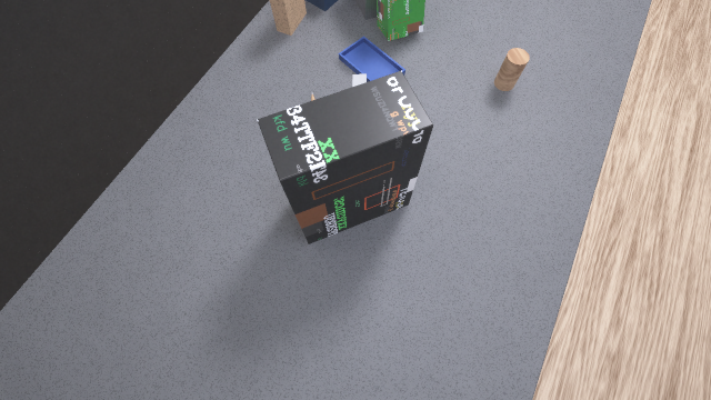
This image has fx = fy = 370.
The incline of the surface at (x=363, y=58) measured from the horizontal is 0 degrees.
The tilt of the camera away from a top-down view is 23 degrees.
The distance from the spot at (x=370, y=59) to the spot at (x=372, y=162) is 0.293 m.
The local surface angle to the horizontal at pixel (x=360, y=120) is 0 degrees.
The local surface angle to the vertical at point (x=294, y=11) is 0 degrees.
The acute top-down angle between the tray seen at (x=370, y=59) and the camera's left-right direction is 48 degrees.
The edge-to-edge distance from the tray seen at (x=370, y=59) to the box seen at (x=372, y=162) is 0.115 m.
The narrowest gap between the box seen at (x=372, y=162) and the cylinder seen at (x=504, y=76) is 0.203 m.
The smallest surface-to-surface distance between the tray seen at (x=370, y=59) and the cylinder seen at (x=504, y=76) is 0.129 m.
